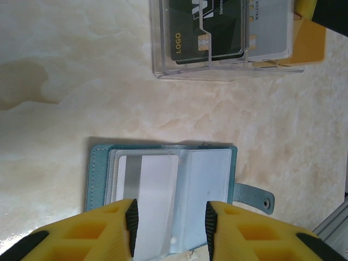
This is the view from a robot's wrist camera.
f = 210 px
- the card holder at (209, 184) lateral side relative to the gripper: Right
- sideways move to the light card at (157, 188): Left 11 mm
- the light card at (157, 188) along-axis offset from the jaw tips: 66 mm
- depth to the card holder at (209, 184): 210 mm
